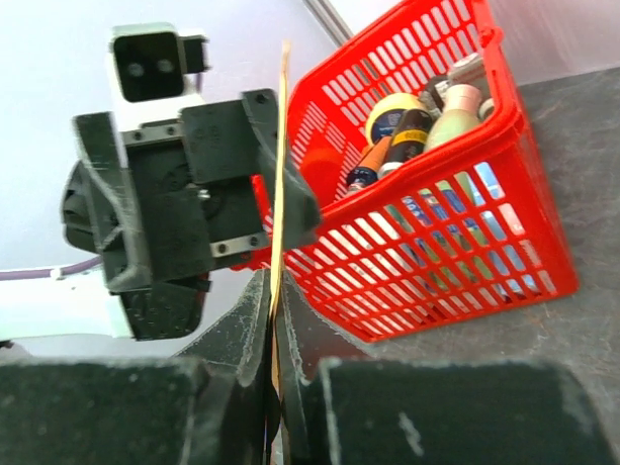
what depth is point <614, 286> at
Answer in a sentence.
The depth is 17.0 inches.
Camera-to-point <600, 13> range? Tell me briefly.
About 23.6 inches from the camera.
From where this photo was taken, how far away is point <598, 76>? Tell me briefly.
Somewhere near 25.3 inches.
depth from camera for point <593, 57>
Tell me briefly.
Roughly 25.5 inches.
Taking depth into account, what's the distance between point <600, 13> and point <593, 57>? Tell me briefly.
Somewhere around 2.6 inches.
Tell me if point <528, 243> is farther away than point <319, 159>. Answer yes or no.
No
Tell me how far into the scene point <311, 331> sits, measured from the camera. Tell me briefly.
Maybe 3.6 inches.
